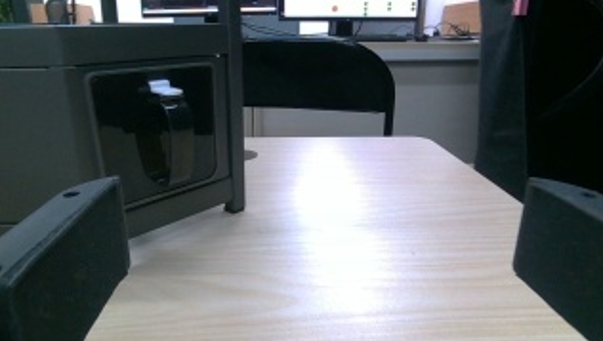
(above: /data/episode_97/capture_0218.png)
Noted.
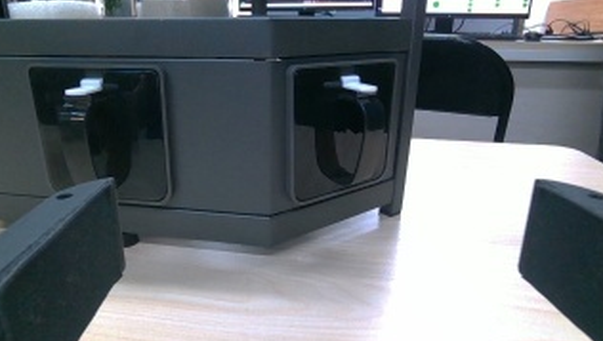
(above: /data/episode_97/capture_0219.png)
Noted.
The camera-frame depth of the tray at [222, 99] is 22 centimetres.
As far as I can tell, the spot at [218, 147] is 22 centimetres from the camera.
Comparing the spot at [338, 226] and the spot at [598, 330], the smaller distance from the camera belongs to the spot at [598, 330].
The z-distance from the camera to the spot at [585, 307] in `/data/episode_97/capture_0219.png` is 8 centimetres.
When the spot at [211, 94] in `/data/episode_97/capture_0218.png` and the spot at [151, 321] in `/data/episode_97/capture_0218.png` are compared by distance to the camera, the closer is the spot at [151, 321] in `/data/episode_97/capture_0218.png`.
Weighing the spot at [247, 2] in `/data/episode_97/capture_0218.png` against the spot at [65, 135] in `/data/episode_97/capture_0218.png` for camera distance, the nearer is the spot at [65, 135] in `/data/episode_97/capture_0218.png`.
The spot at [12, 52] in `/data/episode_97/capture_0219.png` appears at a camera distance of 23 centimetres.
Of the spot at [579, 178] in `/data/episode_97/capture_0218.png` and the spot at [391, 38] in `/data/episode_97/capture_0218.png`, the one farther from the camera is the spot at [391, 38] in `/data/episode_97/capture_0218.png`.
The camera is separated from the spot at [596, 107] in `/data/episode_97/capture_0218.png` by 124 centimetres.
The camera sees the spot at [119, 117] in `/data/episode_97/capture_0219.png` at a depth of 23 centimetres.
